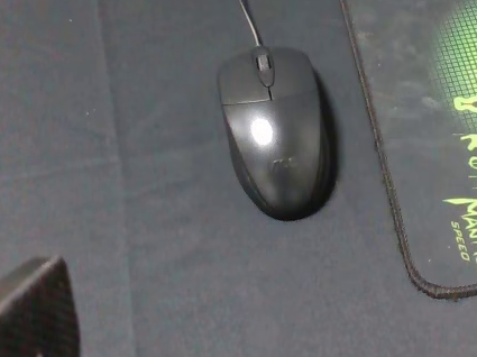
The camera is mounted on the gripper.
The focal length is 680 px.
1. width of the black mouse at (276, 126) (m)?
0.055 m
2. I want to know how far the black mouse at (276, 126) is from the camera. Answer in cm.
37.7 cm
